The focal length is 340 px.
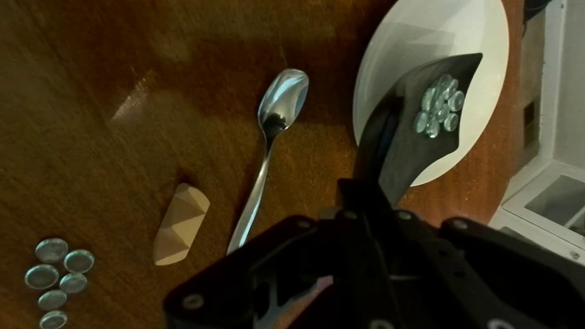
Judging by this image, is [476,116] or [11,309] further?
[476,116]

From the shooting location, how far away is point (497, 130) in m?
0.48

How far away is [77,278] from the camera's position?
27.7 cm

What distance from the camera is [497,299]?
0.08 meters

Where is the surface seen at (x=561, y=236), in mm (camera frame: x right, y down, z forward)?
(1440, 382, 1818)

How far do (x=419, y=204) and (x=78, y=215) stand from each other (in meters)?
0.40

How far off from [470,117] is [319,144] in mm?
203

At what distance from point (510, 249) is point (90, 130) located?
259mm

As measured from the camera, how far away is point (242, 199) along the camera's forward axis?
32.5 cm

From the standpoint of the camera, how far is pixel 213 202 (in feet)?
1.02

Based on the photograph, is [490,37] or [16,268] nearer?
[16,268]

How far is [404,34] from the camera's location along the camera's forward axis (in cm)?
32.7

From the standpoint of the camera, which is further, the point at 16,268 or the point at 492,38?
the point at 492,38

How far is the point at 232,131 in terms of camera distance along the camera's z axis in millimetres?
292

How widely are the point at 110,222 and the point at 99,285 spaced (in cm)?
6.3

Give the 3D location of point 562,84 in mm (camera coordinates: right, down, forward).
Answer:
(1495, -457, 1878)

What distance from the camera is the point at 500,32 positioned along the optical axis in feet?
1.20

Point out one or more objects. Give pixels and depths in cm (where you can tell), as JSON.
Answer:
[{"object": "black oblong tray", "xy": [411, 151]}, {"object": "metal spoon", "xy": [277, 120], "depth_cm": 29.7}, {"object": "tan faceted block", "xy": [181, 226], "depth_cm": 28.0}]
